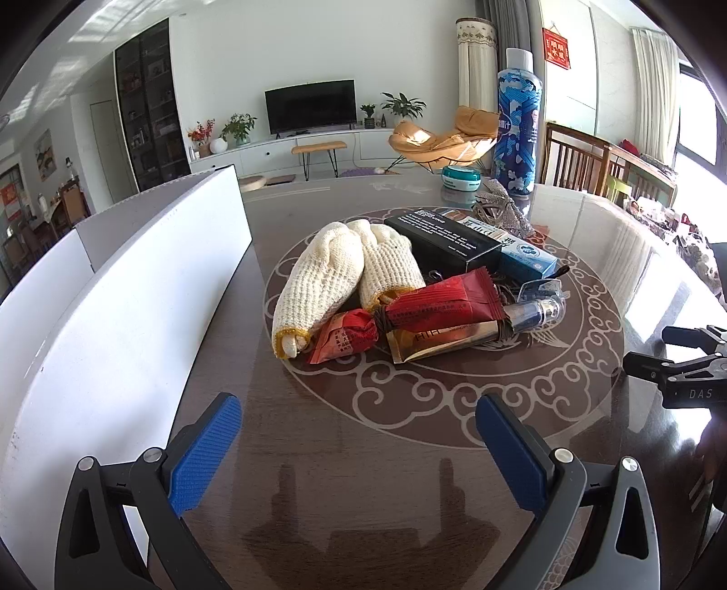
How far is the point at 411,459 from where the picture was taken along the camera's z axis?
0.129m

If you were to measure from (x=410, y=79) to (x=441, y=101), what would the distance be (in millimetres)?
393

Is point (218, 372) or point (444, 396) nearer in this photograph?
point (444, 396)

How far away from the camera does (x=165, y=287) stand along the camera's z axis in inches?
5.94

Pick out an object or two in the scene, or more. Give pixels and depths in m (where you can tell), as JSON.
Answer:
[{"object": "black box", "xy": [443, 238], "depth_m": 0.226}, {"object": "blue-white box", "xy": [527, 259], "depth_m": 0.217}, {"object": "gold packet", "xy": [443, 341], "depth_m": 0.174}, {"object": "small glass bottle", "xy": [539, 311]}, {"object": "white container", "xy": [105, 309]}]

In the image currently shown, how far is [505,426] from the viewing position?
0.081 metres

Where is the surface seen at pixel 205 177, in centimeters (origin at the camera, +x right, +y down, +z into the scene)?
(-16.2, -14.7, 24.2)

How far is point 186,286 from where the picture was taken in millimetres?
179

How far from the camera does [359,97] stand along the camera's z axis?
2.159 meters

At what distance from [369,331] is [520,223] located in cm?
22.7

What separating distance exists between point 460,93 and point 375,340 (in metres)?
3.013

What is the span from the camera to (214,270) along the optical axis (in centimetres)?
22.6

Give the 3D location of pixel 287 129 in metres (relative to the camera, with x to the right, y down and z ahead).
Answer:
(-0.699, -1.886, 2.334)

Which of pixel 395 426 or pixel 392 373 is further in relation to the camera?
pixel 392 373

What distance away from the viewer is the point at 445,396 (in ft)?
0.512

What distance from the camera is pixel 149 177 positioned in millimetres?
2335

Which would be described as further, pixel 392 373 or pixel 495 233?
pixel 495 233

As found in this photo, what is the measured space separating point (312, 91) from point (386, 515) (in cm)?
304.6
